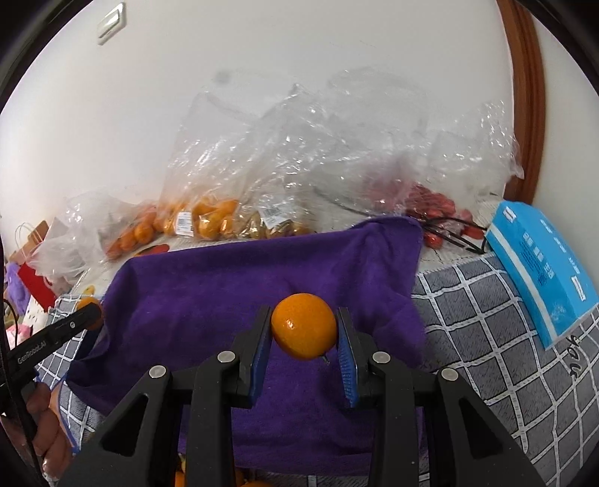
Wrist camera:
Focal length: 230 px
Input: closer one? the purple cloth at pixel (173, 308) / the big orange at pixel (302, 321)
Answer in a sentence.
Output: Looking at the purple cloth at pixel (173, 308) and the big orange at pixel (302, 321), what sits nearer the lens is the big orange.
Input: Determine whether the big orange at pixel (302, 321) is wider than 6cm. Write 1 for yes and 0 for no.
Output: 0
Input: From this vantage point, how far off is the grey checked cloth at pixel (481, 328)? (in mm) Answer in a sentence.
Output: The grey checked cloth at pixel (481, 328) is at a depth of 151mm.
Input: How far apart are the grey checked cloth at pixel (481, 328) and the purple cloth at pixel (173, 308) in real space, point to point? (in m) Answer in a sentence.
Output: In the real scene, the grey checked cloth at pixel (481, 328) and the purple cloth at pixel (173, 308) are separated by 0.315m, point to point.
